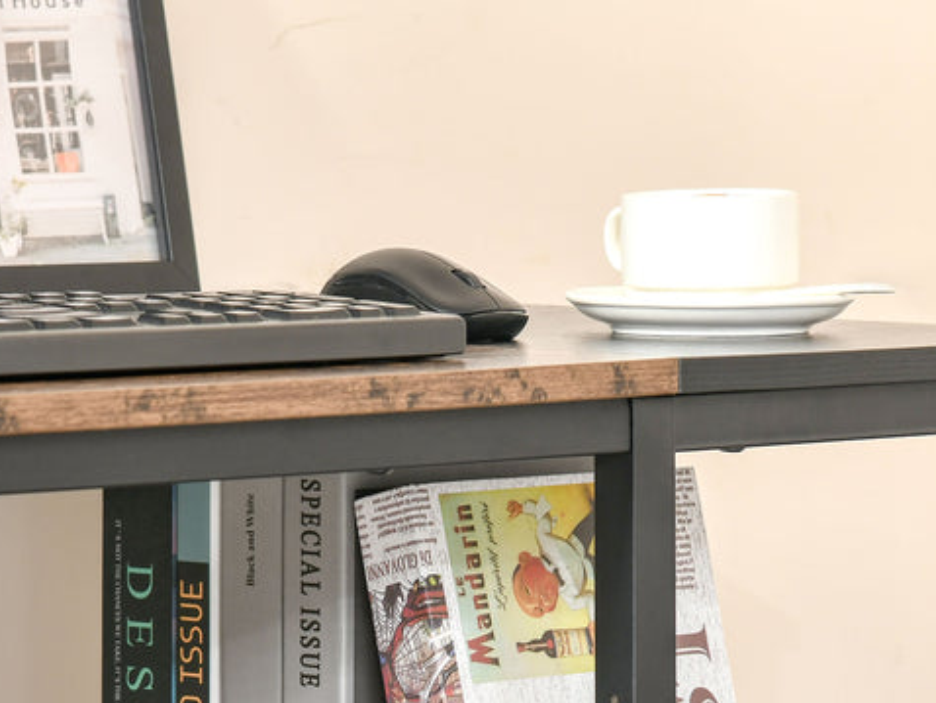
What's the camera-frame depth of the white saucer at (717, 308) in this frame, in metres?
1.771 metres
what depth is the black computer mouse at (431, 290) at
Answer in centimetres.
178.2 centimetres
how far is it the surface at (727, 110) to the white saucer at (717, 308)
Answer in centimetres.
58.1 centimetres
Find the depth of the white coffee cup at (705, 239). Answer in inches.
70.8 inches
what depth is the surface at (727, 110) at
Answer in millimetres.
2320 millimetres
